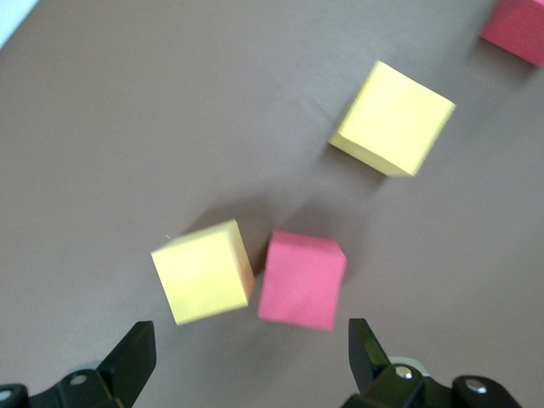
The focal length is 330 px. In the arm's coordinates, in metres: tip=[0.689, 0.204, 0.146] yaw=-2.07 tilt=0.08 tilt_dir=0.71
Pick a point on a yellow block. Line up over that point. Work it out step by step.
Yellow block: at (393, 122)
Where the gripper would land: (267, 271)
Offset right in the image ≈ 0.093 m
Offset up in the image ≈ 0.112 m
Image right, in the arm's axes = (cos(yaw), sin(yaw)) = (cos(-2.07), sin(-2.07)) = (-0.479, -0.878)
Image up, in the arm's axes = (-sin(yaw), cos(yaw)) = (0.878, -0.479)
Move = offset right × image right + offset up × image up = 0.093 × (-0.479, -0.878) + 0.112 × (0.878, -0.479) = (0.054, -0.135) m
Target = tip + move = (0.689, 0.204) + (0.054, -0.135) = (0.743, 0.069) m
Length of the move = √(0.054² + (-0.135)²) = 0.145 m
Lined up to begin with (within 0.02 m)? 0.145 ≥ 0.02, so no
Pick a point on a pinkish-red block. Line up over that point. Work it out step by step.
Pinkish-red block: at (304, 268)
Where the gripper would land: (267, 271)
Offset right in the image ≈ 0.028 m
Offset up in the image ≈ 0.003 m
Image right, in the arm's axes = (cos(yaw), sin(yaw)) = (cos(-2.07), sin(-2.07)) = (-0.479, -0.878)
Image up, in the arm's axes = (-sin(yaw), cos(yaw)) = (0.878, -0.479)
Move = offset right × image right + offset up × image up = 0.028 × (-0.479, -0.878) + 0.003 × (0.878, -0.479) = (-0.011, -0.026) m
Target = tip + move = (0.689, 0.204) + (-0.011, -0.026) = (0.678, 0.178) m
Length of the move = √((-0.011)² + (-0.026)²) = 0.028 m
Lined up to begin with (within 0.02 m)? 0.028 ≥ 0.02, so no
